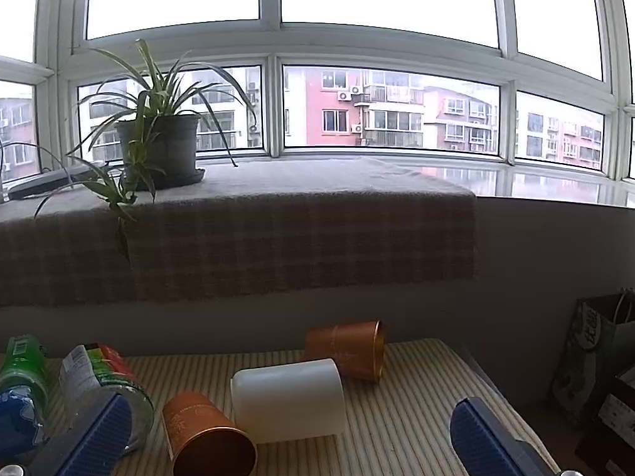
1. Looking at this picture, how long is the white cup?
9.6 cm end to end.
